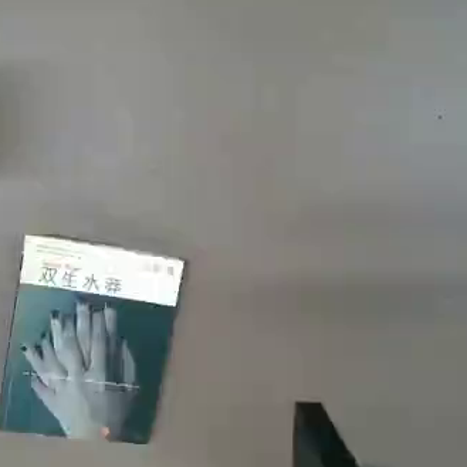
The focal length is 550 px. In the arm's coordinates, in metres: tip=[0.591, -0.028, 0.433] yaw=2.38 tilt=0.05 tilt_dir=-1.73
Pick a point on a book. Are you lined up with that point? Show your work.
Book: pixel (97, 304)
Going straight down, the gripper lands at: (175, 243)
Gap right in the picture ~ -0.080 m
Gap up in the picture ~ -0.061 m
Picture right, in the arm's axes = (cos(yaw), sin(yaw)) = (cos(2.38), sin(2.38)) = (-0.724, 0.690)
Picture up, in the arm's axes = (-sin(yaw), cos(yaw)) = (-0.690, -0.724)
Move = gap right * picture right + gap up * picture up = -0.080 * (-0.724, 0.690) + (-0.061) * (-0.690, -0.724) = (0.100, -0.011) m
Target = tip + move = (0.591, -0.028) + (0.100, -0.011) = (0.691, -0.039) m
Length of the move = sqrt(0.100**2 + (-0.011)**2) = 0.101 m
Lined up (within 0.02 m)? 0.101 >= 0.02, so no
